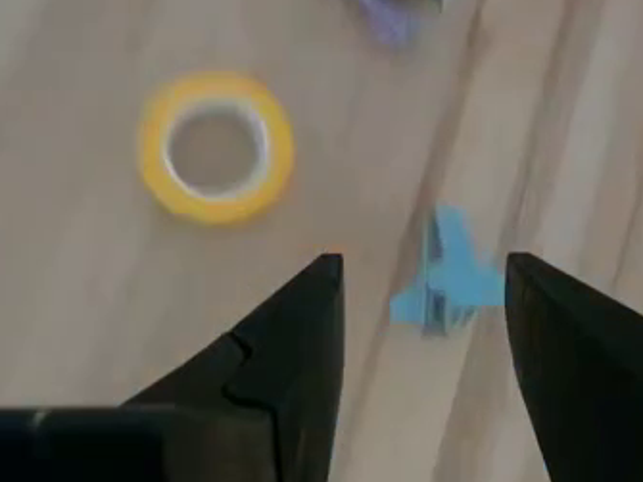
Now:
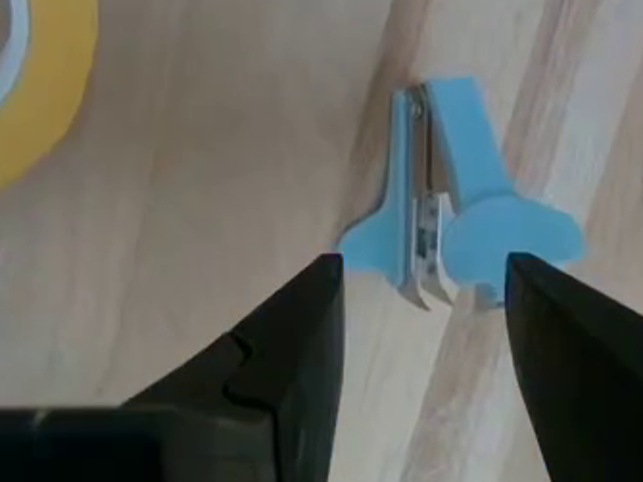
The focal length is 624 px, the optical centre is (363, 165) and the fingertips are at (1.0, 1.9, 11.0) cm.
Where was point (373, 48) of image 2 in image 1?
[413, 198]
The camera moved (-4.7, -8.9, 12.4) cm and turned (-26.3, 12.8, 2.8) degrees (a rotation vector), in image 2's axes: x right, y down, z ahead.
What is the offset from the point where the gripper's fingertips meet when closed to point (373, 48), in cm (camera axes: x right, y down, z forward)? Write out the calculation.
In image 1: (413, 198)
Lens distortion: small
Corrected for the turn = (413, 198) rotated by (26.3, -12.8, -2.8) degrees = (263, -105)
Disparity in y = -105 − 48 = -153 px
Pixels from centre = -105 − 165 = -270 px
Depth = (focal length × move down − pixels from centre × move ahead) / disparity = (624 × (-8.9) − (-270) × 12.4) / (-153) = (-5553.6 − (-3348)) / (-153) = -2205.6 / (-153) = 14.4 cm
Right of the camera = (x − centre x) × depth / focal length = (373 − 363) × 14.4 / 624 = 0.2 cm
Down from the camera = (y − centre y) × depth / focal length = (48 − 165) × 14.4 / 624 = -2.7 cm
Offset = (right, down, depth) − fingertips = (0.2, -2.7, 14.4) − (1.0, 1.9, 11.0) = (-0.8, -4.6, 3.4) cm
Would closing now pinch that exact spot? no
